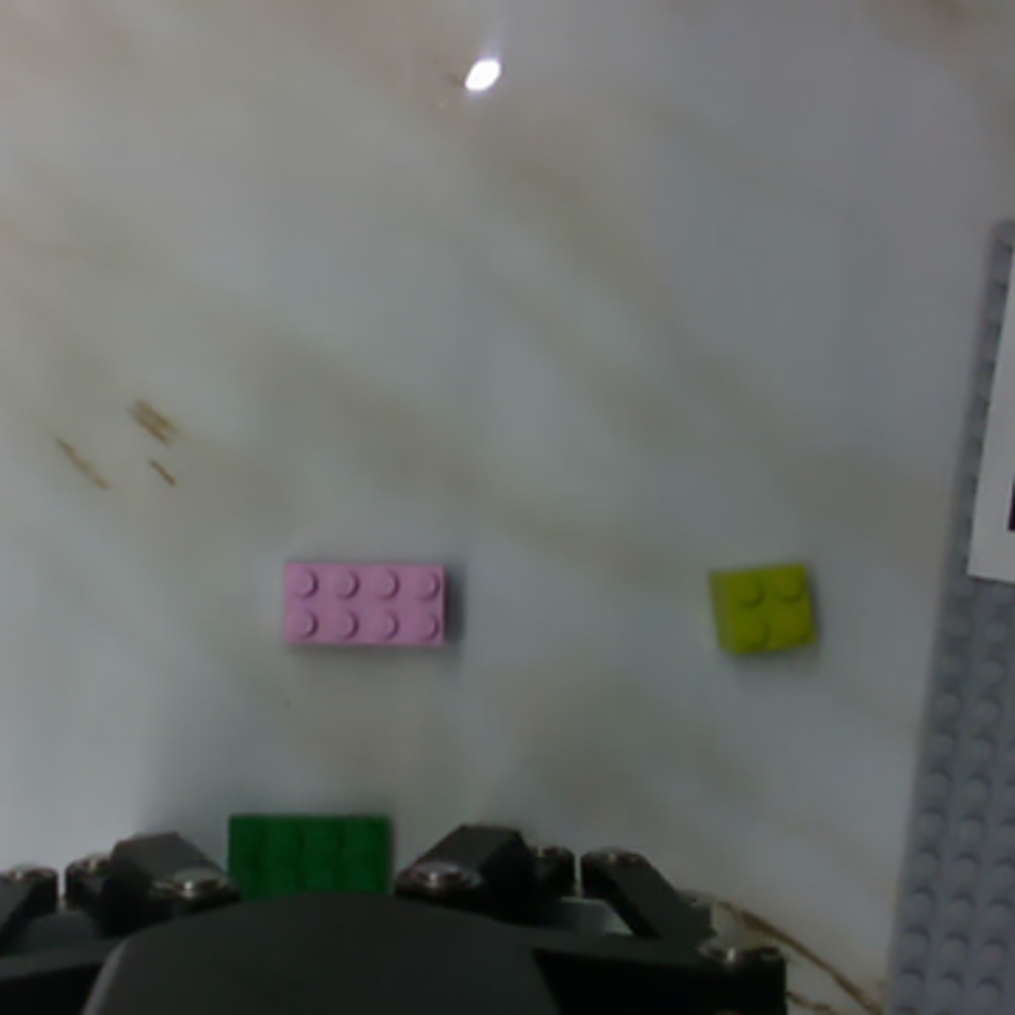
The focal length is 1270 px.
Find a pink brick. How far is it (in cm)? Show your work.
Position in the image: (353, 604)
Edge pixels: (286, 603), (444, 603)
Apparent span = 444 − 286 = 158 px
True span ≈ 3.1 cm
Depth = focal length × true span / apparent span = 1270 × 3.1 / 158 = 24.9 cm
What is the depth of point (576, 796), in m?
0.258
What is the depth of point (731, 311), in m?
0.262
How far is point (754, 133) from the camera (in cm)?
26.3
